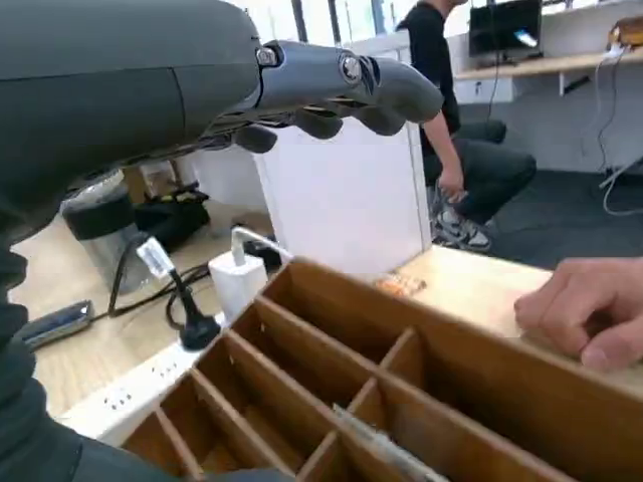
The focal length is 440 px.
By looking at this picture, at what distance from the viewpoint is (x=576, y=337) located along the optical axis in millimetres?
298

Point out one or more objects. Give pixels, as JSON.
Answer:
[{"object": "white charger", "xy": [236, 282]}, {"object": "power strip", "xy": [135, 386]}, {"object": "box", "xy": [496, 403]}]

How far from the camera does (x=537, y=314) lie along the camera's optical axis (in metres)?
0.33

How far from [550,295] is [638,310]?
0.06 m

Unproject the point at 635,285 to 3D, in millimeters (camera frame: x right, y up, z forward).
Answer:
(218, -31, 301)

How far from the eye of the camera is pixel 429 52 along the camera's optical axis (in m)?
1.56

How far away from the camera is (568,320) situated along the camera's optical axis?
299 mm

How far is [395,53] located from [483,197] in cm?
139.4

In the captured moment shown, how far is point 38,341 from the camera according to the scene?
499mm

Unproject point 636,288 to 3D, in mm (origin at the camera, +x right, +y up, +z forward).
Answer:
(218, -33, 301)

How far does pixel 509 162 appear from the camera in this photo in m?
1.64

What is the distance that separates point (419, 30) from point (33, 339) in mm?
1513

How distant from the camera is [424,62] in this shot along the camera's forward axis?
157.4 centimetres

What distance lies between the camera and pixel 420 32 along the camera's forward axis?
154.0 cm
